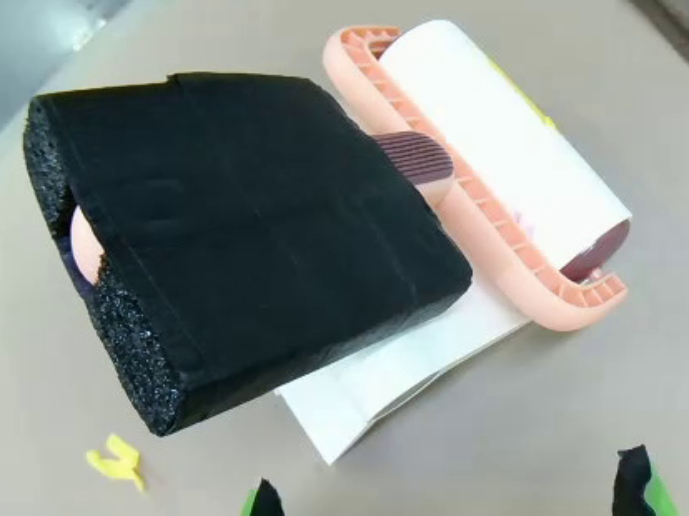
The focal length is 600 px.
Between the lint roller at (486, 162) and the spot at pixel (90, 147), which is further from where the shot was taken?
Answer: the lint roller at (486, 162)
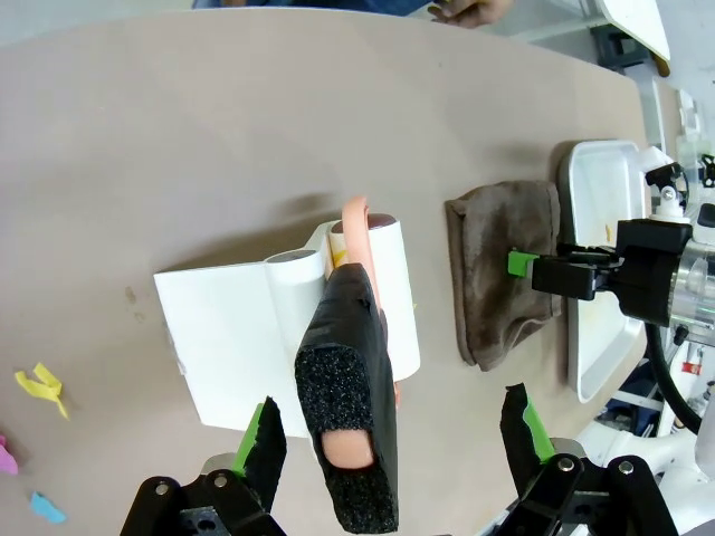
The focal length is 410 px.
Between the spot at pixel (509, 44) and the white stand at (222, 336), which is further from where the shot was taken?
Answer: the spot at pixel (509, 44)
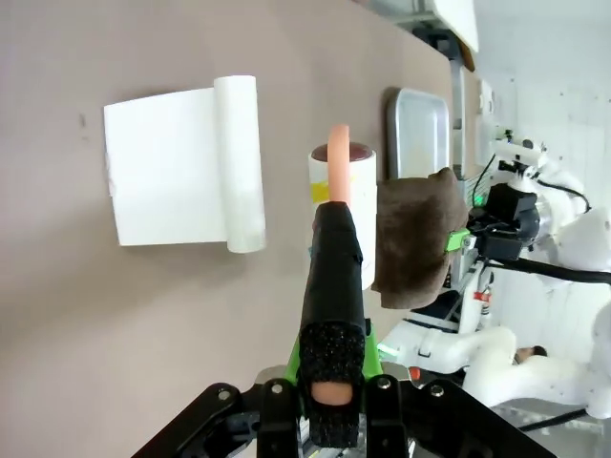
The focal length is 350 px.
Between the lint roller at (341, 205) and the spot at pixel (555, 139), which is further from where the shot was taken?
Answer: the spot at pixel (555, 139)
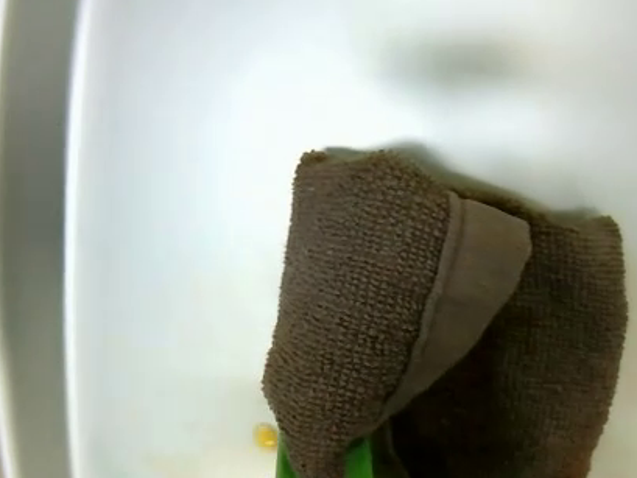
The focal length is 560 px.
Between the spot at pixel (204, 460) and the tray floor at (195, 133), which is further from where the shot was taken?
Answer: the spot at pixel (204, 460)
